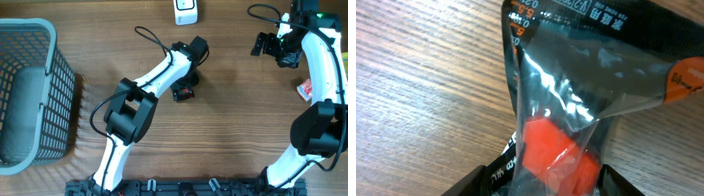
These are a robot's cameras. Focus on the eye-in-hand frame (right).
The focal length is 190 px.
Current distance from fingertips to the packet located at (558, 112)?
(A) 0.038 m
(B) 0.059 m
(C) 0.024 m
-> (A) 0.038 m
